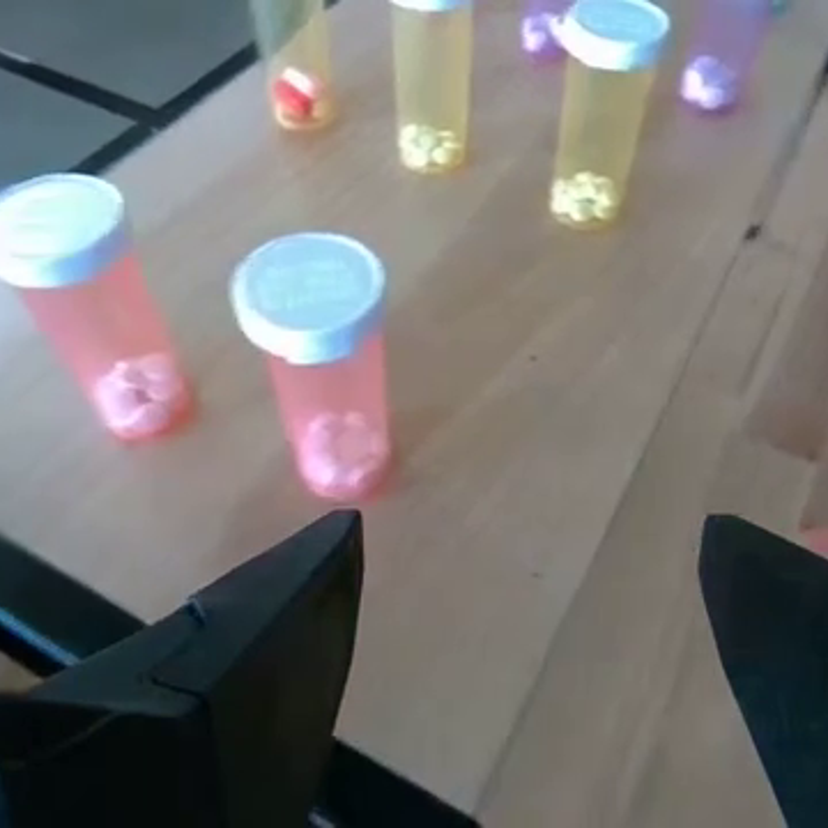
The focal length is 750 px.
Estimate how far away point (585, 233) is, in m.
0.237
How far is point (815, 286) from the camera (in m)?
0.438
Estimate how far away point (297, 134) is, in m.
0.263
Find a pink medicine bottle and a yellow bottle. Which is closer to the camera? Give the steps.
Pink medicine bottle: at (307, 288), depth ~ 13.2 cm
Yellow bottle: at (419, 141), depth ~ 24.9 cm
Compare the depths: 13.2 < 24.9
Closer: pink medicine bottle
